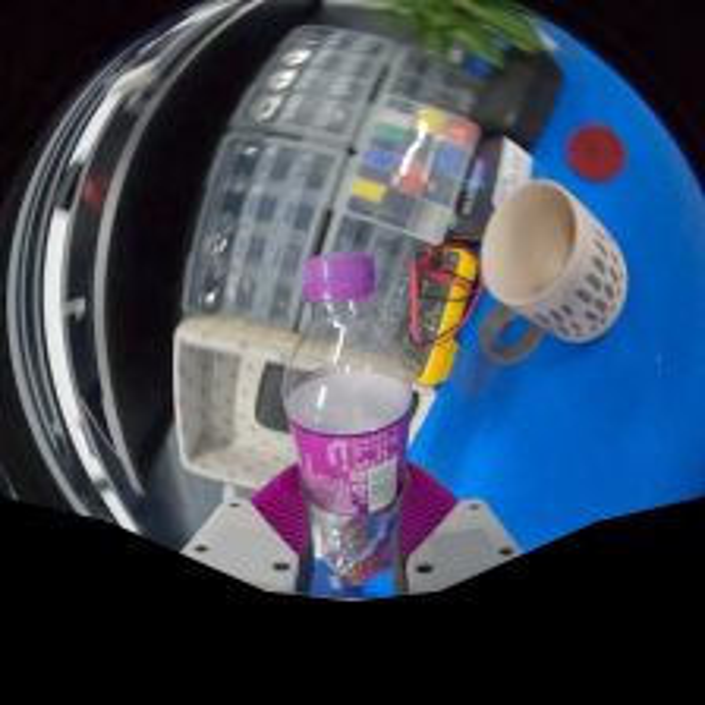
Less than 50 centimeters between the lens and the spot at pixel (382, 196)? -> yes
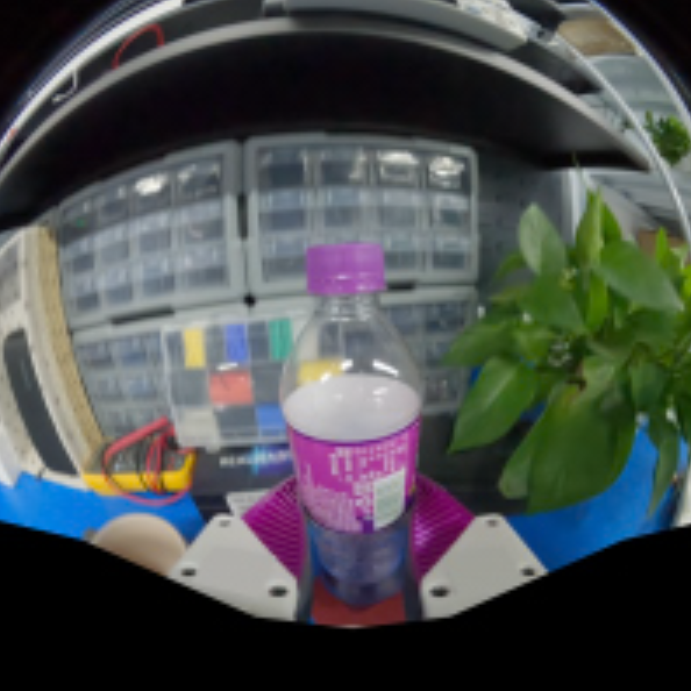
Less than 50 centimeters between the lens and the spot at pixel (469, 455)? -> yes
